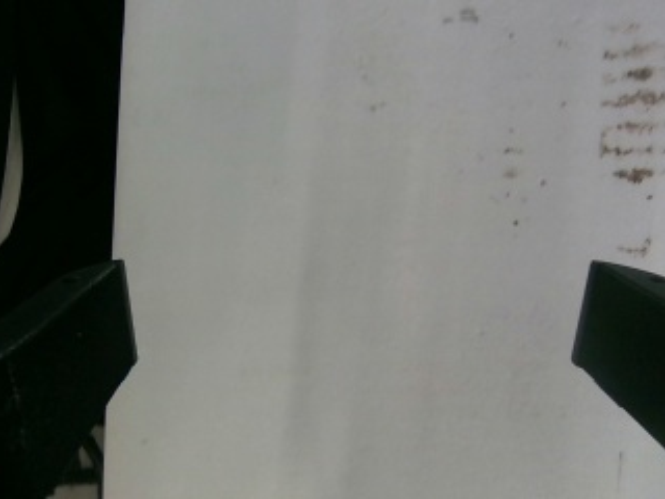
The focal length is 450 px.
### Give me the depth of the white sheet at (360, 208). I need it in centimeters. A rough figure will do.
Roughly 21 centimeters.

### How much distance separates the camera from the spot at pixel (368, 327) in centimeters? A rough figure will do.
21 centimeters, roughly.

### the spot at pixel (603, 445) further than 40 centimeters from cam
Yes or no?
No

